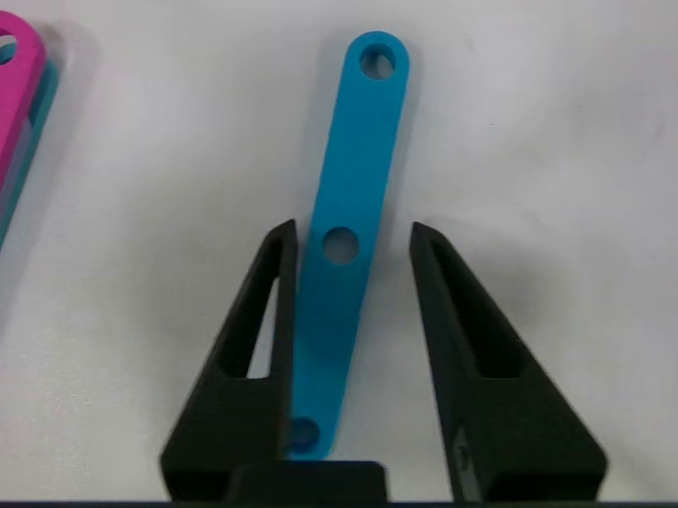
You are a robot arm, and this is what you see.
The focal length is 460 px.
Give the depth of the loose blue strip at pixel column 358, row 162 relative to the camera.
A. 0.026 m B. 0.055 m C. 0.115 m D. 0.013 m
C. 0.115 m
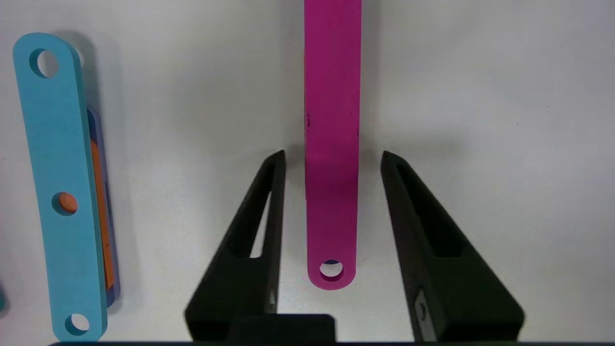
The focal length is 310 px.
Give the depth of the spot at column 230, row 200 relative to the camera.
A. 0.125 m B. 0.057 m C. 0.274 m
A. 0.125 m
